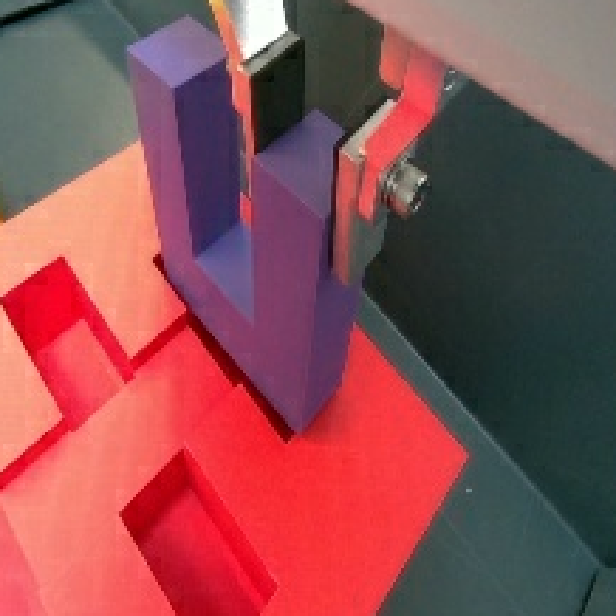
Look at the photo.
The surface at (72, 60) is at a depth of 14.5 in.
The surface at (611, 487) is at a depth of 9.7 in.
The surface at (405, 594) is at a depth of 9.3 in.
